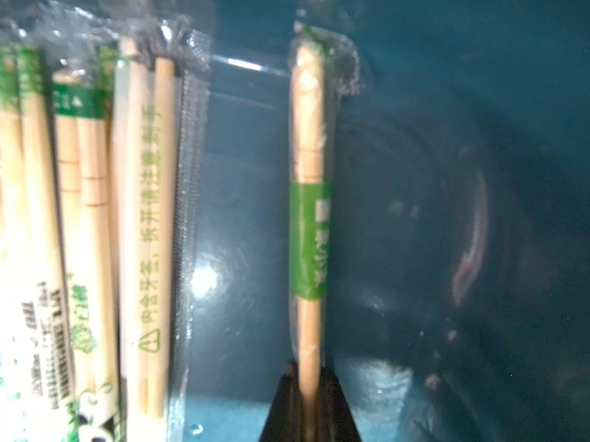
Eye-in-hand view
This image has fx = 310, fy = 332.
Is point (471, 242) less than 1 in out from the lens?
no

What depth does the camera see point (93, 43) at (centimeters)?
about 7.0 cm

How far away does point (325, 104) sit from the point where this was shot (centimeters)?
about 6.8 cm

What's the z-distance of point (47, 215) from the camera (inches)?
about 2.9 in

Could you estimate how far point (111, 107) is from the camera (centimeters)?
about 7.0 cm

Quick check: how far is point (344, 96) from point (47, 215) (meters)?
about 0.074 m

